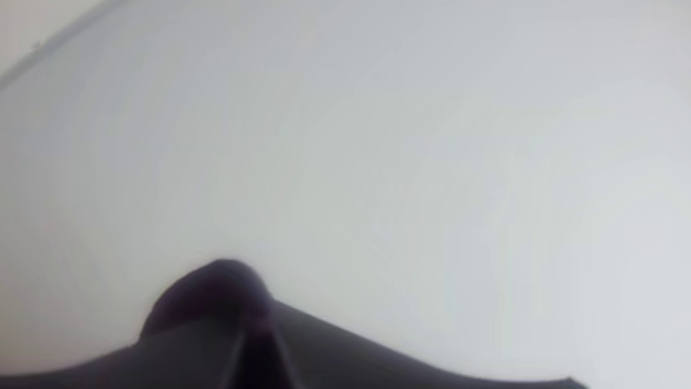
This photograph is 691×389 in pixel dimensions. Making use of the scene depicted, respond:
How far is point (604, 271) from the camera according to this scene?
0.580 meters

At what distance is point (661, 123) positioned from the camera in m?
0.560

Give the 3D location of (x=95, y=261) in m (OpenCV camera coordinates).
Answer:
(-0.451, 0.126, 0.773)

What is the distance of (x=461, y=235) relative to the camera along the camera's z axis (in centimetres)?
62.7

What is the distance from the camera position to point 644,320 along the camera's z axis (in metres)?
0.565

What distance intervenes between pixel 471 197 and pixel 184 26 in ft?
1.730

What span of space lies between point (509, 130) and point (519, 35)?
135 mm

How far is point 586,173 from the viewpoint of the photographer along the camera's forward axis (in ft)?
1.928

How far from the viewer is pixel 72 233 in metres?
0.789

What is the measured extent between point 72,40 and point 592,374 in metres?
1.076

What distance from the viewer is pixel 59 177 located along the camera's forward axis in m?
0.797

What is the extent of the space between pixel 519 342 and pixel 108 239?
2.282 feet

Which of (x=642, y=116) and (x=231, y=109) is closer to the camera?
(x=642, y=116)

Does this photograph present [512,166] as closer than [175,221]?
Yes

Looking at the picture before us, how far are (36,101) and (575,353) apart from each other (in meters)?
1.073

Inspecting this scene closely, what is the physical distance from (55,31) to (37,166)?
0.287 metres

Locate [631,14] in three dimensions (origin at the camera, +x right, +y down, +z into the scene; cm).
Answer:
(42.8, -25.2, 56.4)

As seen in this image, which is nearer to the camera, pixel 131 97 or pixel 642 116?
pixel 642 116

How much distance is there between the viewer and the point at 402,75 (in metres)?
0.643

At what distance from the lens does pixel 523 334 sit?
60.6 cm

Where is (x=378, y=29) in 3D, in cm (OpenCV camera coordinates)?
(5.3, -23.4, 64.9)
